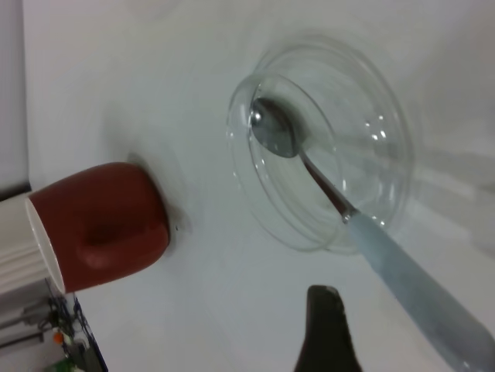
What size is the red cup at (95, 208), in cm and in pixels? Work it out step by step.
Physical size ≈ 8.7 cm
Opposite edges: (81, 172), (121, 277)
Apparent size = sqrt((121 - 81)^2 + (277 - 172)^2) = 112 px
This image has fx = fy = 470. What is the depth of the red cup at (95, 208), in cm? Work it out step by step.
Depth = focal length * physical size / apparent size = 470 * 8.7 / 112 = 36.5 cm
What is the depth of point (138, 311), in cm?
56.8
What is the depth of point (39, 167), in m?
0.81
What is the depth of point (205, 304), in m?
0.38
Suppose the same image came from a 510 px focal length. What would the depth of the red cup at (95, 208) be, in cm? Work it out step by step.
Depth = focal length * physical size / apparent size = 510 * 8.7 / 112 = 39.6 cm
